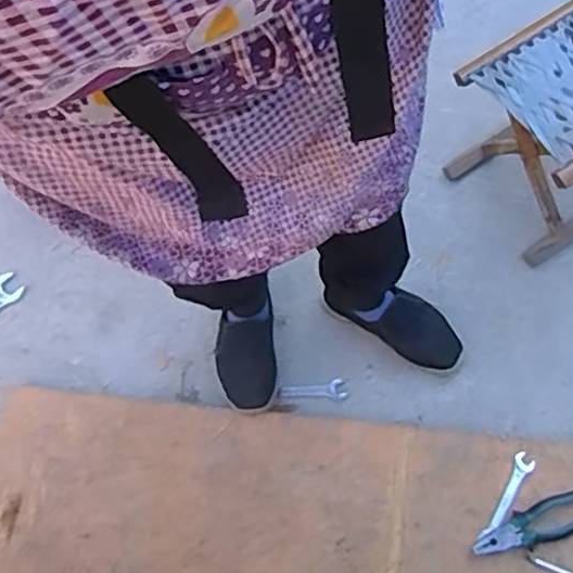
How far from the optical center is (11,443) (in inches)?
46.95

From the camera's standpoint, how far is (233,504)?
1.086 meters

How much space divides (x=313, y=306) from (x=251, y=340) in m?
0.125

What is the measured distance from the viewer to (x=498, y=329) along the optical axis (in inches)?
44.51

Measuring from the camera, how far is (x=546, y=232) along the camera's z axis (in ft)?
3.755

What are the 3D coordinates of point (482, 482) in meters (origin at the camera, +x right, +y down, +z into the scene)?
(0.296, 0.292, 1.030)

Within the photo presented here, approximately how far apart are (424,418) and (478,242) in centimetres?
32.5

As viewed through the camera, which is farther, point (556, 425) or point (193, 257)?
point (556, 425)

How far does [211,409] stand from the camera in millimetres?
1147

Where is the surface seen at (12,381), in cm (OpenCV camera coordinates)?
(-46.3, 15.8, 124.6)

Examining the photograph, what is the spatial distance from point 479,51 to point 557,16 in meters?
0.364

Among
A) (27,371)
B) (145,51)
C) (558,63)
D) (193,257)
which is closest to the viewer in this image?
(145,51)

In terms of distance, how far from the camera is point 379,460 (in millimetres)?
1070

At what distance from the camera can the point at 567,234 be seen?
1.132 meters

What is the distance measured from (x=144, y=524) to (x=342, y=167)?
2.283 ft

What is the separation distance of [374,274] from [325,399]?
0.766 ft

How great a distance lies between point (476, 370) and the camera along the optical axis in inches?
43.63

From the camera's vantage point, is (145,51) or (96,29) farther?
(145,51)

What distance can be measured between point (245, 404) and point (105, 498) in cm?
25.3

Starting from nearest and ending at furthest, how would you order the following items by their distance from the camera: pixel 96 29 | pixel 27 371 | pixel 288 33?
pixel 96 29, pixel 288 33, pixel 27 371

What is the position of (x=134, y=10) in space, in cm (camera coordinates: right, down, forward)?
(-4.2, -7.6, 18.7)

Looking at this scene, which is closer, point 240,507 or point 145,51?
point 145,51

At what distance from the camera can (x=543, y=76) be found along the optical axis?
0.975 meters
